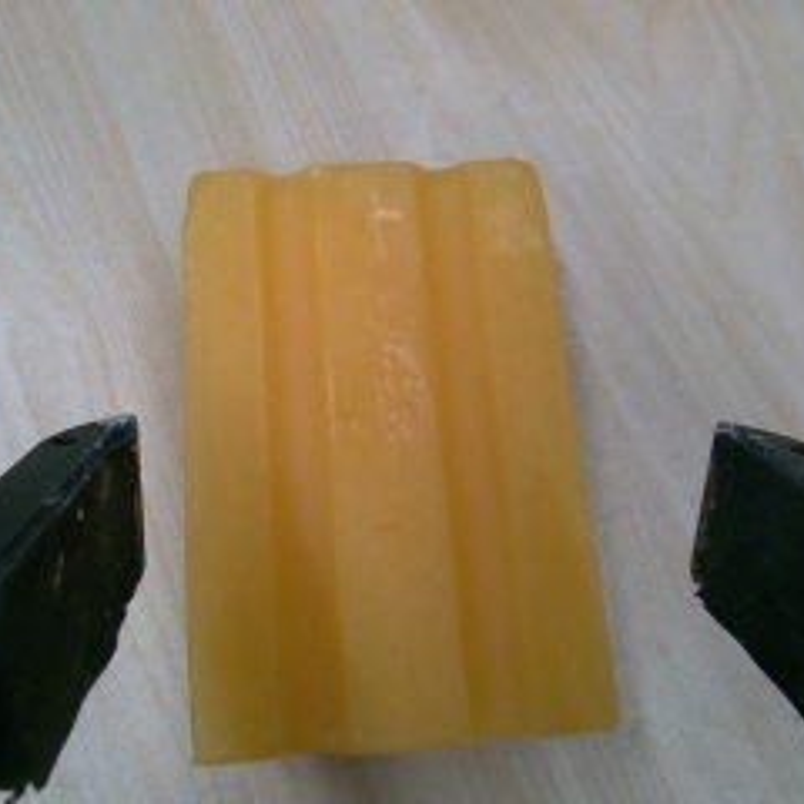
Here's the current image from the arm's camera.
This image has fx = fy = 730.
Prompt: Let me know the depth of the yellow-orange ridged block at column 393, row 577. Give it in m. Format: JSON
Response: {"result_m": 0.126}

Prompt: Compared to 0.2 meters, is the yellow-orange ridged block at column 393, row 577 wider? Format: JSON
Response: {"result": false}

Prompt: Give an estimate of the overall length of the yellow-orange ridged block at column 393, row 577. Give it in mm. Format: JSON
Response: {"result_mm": 106}

